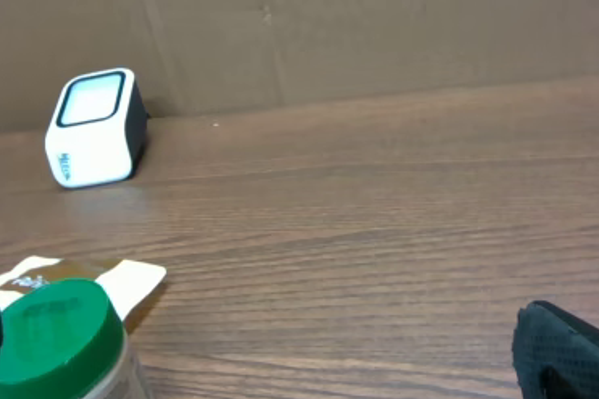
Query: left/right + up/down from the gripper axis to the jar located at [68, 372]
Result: Left by 8.9 cm / down by 12.3 cm.
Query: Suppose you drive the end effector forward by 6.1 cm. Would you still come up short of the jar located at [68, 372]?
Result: Yes.
